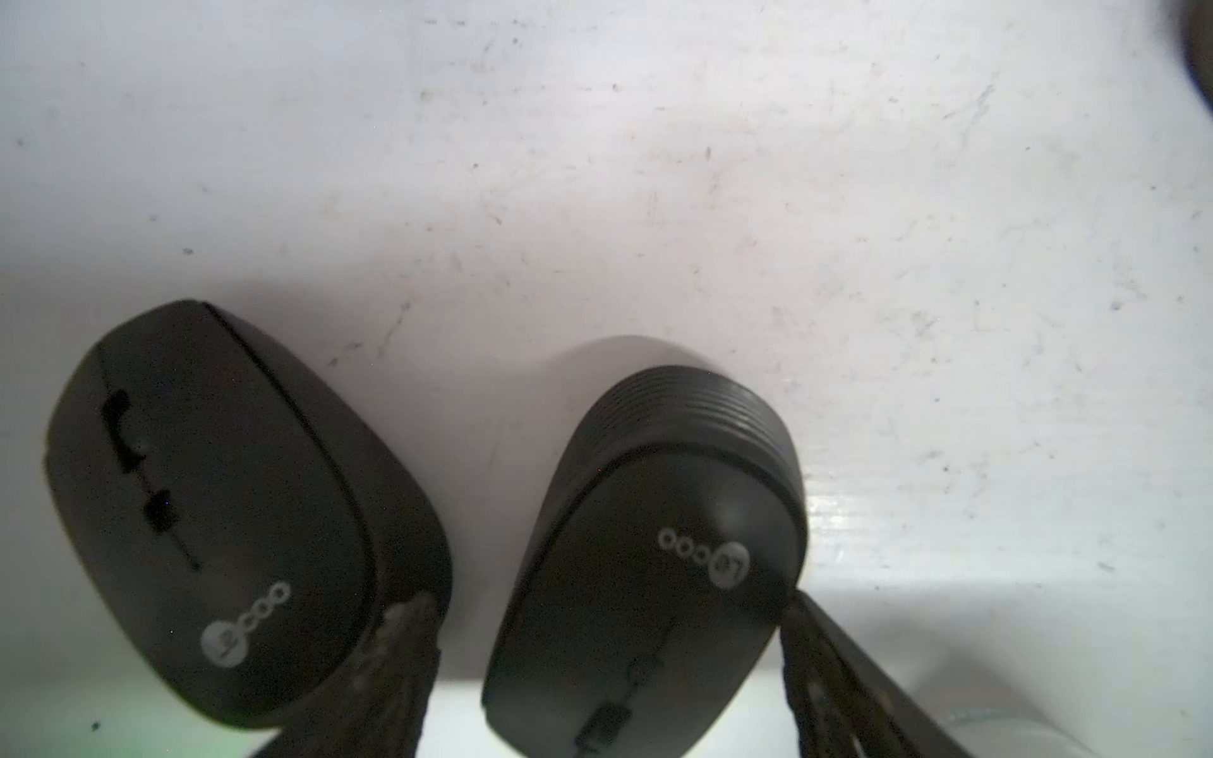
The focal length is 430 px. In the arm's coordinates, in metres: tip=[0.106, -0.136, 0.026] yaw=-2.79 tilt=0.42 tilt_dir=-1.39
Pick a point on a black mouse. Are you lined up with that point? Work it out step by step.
Black mouse: pixel (663, 561)
Where the gripper would land: (603, 611)
Gap right in the picture ≈ 0.012 m
Gap up in the picture ≈ 0.015 m
Picture right, in the arm's axes = (cos(yaw), sin(yaw)) = (cos(-2.79), sin(-2.79)) = (-0.939, -0.344)
Picture up, in the arm's axes = (-sin(yaw), cos(yaw)) = (0.344, -0.939)
Move = gap right × picture right + gap up × picture up = 0.012 × (-0.939, -0.344) + 0.015 × (0.344, -0.939) = (-0.006, -0.018) m
Target = tip + move = (0.106, -0.136) + (-0.006, -0.018) = (0.100, -0.154) m
Distance to move = √((-0.006)² + (-0.018)²) = 0.019 m
Lined up (within 0.02 m)? 0.019 < 0.02, so yes
